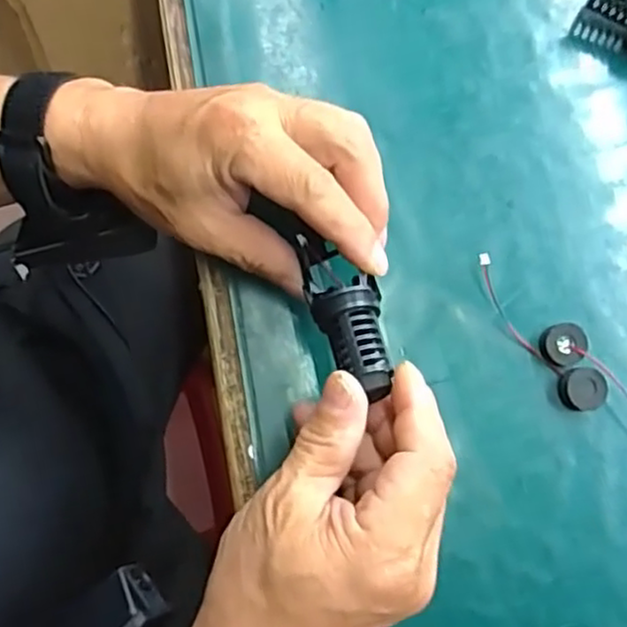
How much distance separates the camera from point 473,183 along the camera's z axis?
36.8cm

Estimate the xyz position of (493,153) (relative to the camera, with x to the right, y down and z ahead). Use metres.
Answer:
(0.094, -0.084, 0.371)

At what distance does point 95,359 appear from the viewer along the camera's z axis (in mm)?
493

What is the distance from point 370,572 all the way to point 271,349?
132mm

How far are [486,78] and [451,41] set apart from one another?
0.028 meters

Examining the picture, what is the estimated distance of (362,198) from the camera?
304mm

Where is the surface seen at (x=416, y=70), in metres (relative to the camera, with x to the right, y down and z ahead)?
(0.055, -0.131, 0.379)

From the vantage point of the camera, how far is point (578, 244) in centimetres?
36.4

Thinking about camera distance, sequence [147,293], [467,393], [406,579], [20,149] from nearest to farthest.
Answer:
[406,579] < [20,149] < [467,393] < [147,293]

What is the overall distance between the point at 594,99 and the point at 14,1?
0.506m

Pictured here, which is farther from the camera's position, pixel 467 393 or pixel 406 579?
pixel 467 393

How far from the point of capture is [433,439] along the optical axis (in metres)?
0.269

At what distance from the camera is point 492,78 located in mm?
379

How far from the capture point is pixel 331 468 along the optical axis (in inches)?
10.89

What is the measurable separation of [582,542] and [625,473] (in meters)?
0.039

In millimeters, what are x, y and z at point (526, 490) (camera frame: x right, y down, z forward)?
(103, 85, 342)

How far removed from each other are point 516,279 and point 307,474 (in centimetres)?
15.8

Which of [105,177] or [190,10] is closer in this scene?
[105,177]

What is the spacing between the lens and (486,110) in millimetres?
376

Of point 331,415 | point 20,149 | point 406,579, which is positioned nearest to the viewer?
point 406,579

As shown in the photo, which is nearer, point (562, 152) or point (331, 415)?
point (331, 415)

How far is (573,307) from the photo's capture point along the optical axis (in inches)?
14.08

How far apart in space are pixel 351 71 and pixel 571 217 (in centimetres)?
13.9
